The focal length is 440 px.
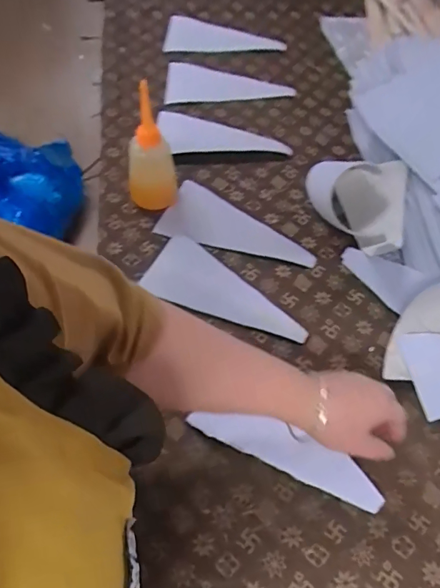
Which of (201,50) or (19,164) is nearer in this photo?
(201,50)

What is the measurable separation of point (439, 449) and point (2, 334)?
0.50 meters

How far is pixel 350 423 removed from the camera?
1.365 ft

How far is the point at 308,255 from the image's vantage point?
62.3 centimetres

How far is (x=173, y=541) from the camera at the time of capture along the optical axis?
0.45 metres

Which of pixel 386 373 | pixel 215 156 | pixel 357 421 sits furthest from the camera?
pixel 215 156

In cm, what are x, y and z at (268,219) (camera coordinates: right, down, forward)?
(7.3, -11.1, 66.0)

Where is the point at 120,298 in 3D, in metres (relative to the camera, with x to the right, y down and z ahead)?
(-0.075, 0.003, 0.328)

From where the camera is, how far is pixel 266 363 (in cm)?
40.2

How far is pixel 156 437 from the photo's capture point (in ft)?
0.95

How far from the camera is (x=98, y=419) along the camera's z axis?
24.9 cm

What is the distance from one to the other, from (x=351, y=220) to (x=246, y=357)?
15.08 inches

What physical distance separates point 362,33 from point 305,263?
559mm

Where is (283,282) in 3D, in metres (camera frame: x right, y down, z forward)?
(0.088, -0.016, 0.610)

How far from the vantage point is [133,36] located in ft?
2.68

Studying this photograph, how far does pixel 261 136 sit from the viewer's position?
28.95 inches

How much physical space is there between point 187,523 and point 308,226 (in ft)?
1.41

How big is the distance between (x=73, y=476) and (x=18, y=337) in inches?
2.99

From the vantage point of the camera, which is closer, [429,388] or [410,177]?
[429,388]

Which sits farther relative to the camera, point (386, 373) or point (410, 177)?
point (410, 177)

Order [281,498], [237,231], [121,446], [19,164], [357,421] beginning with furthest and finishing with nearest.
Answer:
1. [19,164]
2. [237,231]
3. [281,498]
4. [357,421]
5. [121,446]

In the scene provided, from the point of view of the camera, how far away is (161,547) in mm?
447

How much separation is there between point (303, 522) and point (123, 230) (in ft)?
1.43
